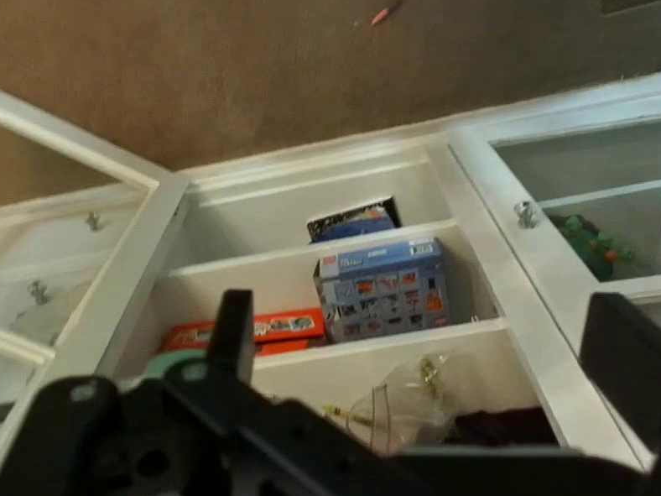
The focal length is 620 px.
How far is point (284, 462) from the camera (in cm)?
8.5
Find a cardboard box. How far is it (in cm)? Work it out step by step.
Position in the image: (382, 292)
Endpoints: (321, 300), (444, 279)
Size in pixels = sqrt((444 - 321)**2 + (300 - 279)**2) = 125 px
Physical size ~ 19.4 cm
Depth = focal length * physical size / size in pixels = 620 * 19.4 / 125 = 96.2 cm
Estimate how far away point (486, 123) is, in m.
1.240
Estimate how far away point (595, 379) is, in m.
0.154
